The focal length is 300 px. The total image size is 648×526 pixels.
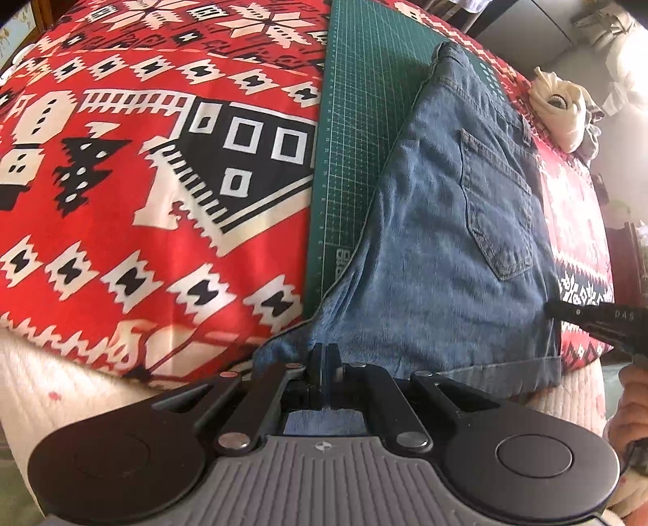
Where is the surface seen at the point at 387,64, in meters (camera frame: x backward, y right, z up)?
(-0.249, 0.066, 0.229)

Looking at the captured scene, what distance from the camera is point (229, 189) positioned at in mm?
172

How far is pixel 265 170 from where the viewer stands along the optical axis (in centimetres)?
18.3

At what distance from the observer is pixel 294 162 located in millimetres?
192

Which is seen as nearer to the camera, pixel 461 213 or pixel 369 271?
pixel 369 271

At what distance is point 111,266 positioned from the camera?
140 millimetres

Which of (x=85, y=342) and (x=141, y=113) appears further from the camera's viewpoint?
(x=141, y=113)

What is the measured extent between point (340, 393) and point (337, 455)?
0.048m

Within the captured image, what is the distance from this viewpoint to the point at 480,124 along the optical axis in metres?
0.231

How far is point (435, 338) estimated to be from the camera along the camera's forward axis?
0.198m

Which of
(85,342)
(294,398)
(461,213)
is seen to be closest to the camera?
(294,398)

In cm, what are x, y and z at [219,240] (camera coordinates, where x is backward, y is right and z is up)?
(-16.6, -6.0, 2.5)

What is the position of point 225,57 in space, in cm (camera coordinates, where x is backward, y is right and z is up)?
(-18.7, -8.1, 18.6)

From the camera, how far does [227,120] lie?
17.8 centimetres

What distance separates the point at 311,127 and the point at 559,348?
0.333m

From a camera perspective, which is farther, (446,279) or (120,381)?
(446,279)

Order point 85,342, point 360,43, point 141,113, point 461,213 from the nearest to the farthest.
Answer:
point 85,342 → point 141,113 → point 461,213 → point 360,43

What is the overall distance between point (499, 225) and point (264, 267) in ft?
0.652

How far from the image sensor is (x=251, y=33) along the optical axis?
0.199 m

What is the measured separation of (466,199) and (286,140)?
0.148m

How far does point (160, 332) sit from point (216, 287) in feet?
0.134

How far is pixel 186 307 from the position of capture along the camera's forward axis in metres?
0.153
